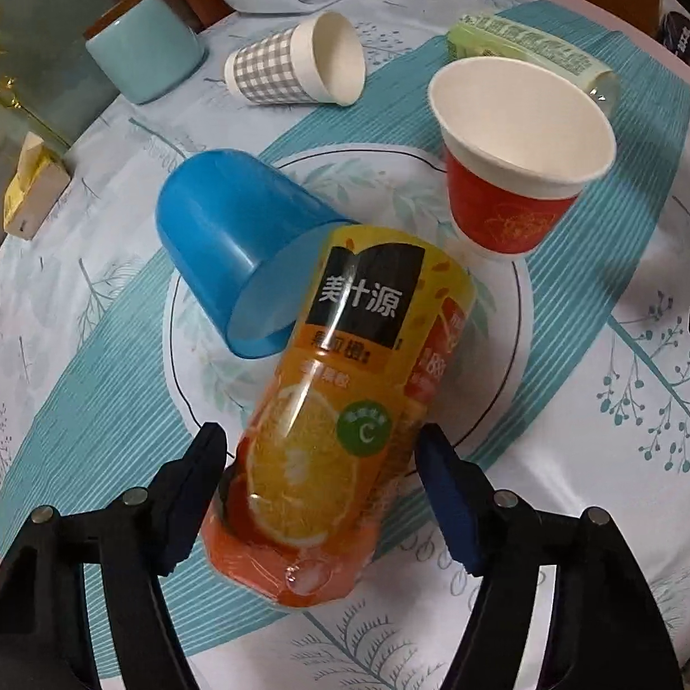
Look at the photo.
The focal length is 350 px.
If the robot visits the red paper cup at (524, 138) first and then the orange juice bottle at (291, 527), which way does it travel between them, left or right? left
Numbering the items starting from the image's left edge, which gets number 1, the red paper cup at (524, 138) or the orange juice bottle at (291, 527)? the orange juice bottle
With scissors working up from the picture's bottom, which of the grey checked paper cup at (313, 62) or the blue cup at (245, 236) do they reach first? the blue cup
